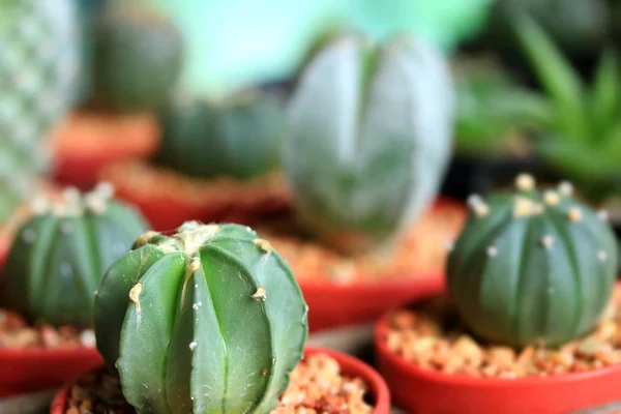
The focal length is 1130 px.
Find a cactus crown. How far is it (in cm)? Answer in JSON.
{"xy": [368, 139], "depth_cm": 45.9}
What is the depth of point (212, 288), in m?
0.314
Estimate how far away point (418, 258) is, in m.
0.490
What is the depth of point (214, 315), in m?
0.312
